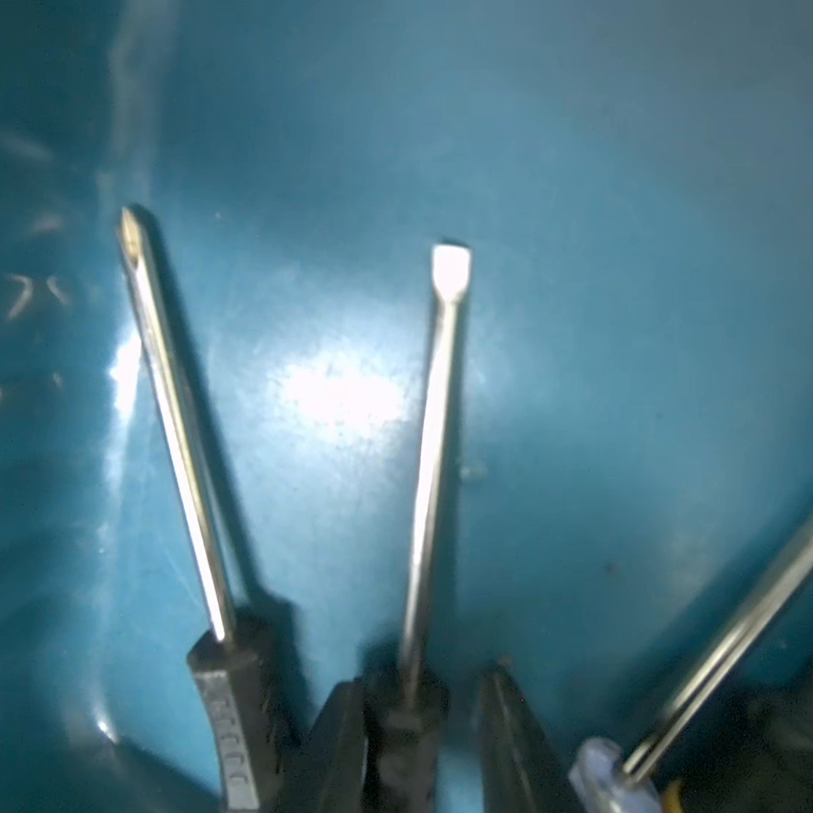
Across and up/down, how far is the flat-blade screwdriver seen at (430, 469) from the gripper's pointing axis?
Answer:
right: 0.1 in, up: 1.7 in
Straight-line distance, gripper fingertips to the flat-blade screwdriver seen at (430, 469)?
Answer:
1.8 in
